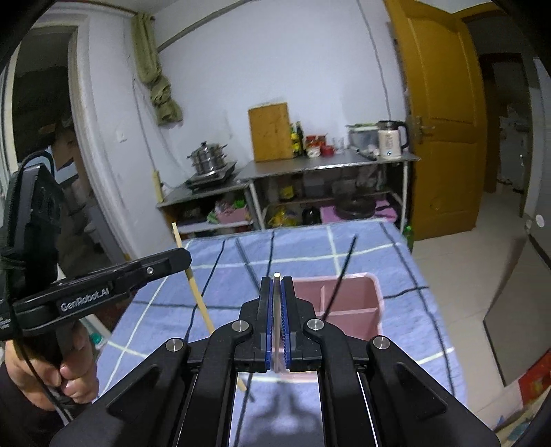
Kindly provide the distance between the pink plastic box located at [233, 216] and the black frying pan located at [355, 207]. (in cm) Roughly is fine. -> Roughly 82 cm.
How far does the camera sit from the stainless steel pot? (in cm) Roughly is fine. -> It's 136 cm away.
